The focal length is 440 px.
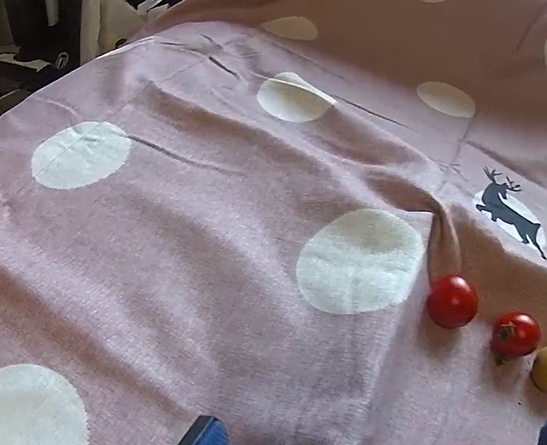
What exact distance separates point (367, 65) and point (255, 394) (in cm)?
38.5

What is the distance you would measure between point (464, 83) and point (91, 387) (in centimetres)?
46.4

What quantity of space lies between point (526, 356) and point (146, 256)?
218mm

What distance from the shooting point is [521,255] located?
0.743ft

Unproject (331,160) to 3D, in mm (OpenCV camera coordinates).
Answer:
(38, -42, 287)

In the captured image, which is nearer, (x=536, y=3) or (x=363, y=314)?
(x=363, y=314)

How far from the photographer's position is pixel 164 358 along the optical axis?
0.181 m

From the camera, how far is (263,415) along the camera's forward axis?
156 mm

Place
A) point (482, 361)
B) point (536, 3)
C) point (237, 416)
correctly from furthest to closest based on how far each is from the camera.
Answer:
point (536, 3) > point (482, 361) > point (237, 416)

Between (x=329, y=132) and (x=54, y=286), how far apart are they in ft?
0.714

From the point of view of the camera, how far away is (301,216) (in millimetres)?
246

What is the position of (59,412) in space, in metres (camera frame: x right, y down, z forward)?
(-0.094, 0.071, 0.154)

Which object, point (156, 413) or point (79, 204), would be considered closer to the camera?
point (156, 413)

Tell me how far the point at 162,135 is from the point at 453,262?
8.09 inches

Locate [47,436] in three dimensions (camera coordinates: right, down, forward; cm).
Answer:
(-9.8, 7.8, 14.5)

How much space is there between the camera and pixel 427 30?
1.500 ft

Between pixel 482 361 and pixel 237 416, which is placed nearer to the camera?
pixel 237 416

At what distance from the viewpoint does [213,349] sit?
7.38 inches

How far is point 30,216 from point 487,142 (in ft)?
1.254

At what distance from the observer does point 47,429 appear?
0.483ft

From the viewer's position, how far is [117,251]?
8.53 inches

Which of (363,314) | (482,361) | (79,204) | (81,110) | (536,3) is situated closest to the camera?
(363,314)

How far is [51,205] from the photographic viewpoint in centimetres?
23.2
